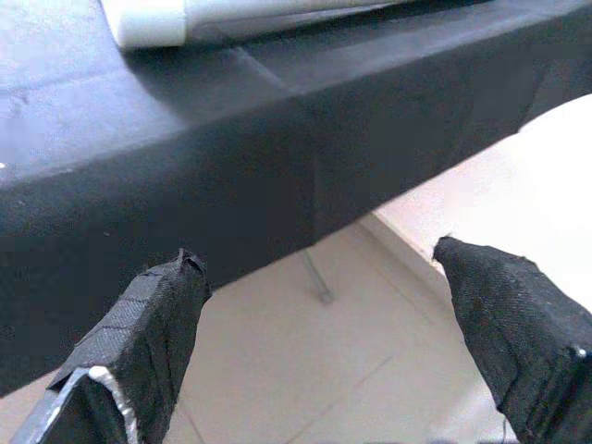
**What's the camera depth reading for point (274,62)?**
The distance from the camera to point (274,62) is 21.4 centimeters.

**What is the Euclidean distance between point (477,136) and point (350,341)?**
The real-world distance between point (477,136) and point (350,341) is approximately 64.5 centimeters.

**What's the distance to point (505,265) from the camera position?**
Point (505,265) is at a depth of 8.0 centimeters.

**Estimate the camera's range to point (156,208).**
Looking through the camera, point (156,208) is about 17.0 centimeters away.

